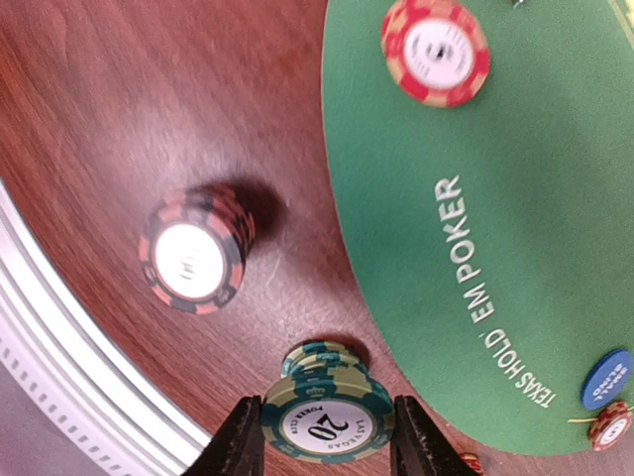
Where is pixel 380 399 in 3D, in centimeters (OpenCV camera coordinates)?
(1.5, 4.2, 7.8)

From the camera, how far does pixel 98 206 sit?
0.460ft

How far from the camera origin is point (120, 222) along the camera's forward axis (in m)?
0.142

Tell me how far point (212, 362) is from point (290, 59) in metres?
0.147

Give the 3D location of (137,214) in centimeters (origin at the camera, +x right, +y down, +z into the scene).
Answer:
(-8.6, -1.0, 14.1)

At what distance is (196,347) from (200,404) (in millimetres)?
40

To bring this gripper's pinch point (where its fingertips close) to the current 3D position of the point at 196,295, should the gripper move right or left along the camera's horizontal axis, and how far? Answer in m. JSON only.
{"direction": "left", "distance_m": 0.046}

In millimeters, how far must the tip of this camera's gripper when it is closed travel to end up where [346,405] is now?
19

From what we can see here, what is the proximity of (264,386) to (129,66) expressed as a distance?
0.559ft

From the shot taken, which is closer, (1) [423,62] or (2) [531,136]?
(1) [423,62]

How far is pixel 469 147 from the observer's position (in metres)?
0.129

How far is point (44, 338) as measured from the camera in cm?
15.9

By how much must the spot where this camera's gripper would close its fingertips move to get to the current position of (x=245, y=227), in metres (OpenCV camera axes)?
(-0.031, -0.058, 0.033)

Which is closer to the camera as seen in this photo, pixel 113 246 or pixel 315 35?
pixel 315 35

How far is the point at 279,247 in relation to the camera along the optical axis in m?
0.143

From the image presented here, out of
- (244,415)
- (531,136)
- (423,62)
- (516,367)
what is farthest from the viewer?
(516,367)

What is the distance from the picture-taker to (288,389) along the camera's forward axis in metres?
0.078

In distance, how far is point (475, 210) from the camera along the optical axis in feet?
0.443

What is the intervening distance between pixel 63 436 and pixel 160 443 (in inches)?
4.06

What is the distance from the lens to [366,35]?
119mm

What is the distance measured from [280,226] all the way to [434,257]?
0.067 m

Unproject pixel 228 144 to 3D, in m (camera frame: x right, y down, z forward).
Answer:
(-0.039, -0.038, 0.133)

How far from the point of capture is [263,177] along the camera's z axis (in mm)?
136

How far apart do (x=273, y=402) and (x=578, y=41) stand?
19.9 cm

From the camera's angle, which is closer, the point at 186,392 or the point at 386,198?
the point at 386,198

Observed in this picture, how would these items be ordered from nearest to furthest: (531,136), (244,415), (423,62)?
(244,415) → (423,62) → (531,136)

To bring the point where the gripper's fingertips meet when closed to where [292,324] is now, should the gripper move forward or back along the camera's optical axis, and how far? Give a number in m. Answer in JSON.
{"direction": "forward", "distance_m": 0.060}
